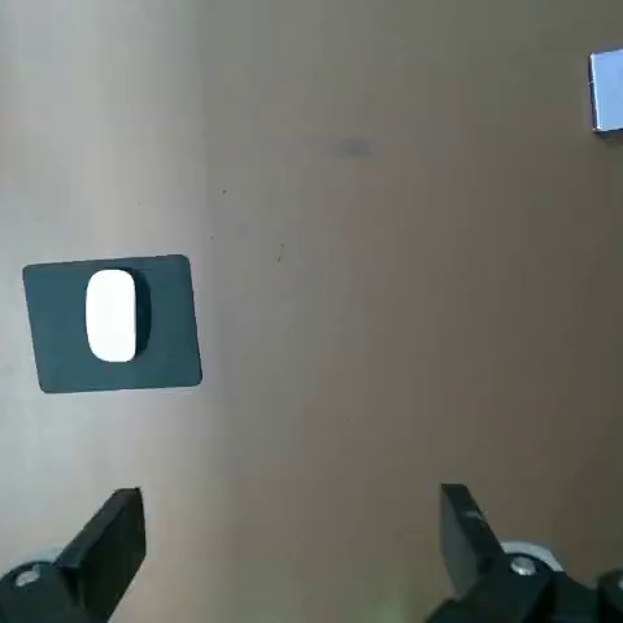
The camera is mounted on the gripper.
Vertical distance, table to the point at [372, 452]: 0 mm.
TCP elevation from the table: 455 mm.
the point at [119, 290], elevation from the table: 17 mm.
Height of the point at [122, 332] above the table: 19 mm.
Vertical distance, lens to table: 602 mm.
